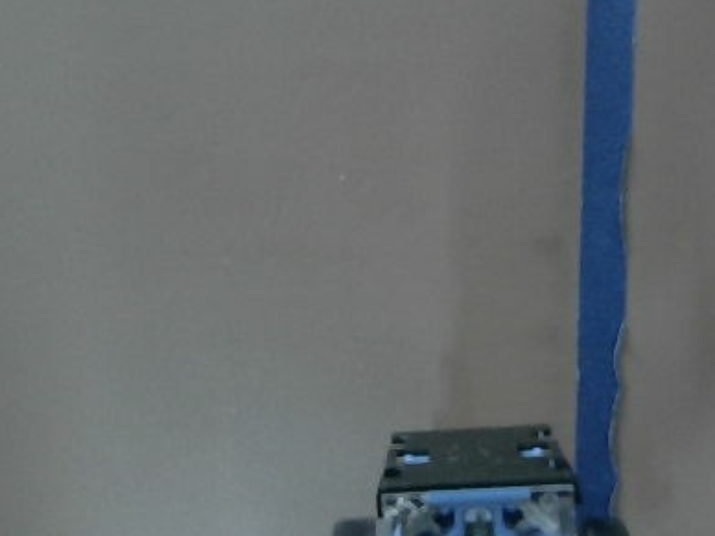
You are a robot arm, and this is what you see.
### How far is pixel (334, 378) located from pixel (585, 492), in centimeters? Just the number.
6.0

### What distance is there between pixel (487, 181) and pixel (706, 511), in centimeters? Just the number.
8.4

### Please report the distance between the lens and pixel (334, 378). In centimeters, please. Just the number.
19.1

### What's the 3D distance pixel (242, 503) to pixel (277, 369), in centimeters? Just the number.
3.3

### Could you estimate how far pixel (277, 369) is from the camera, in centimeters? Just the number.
19.4

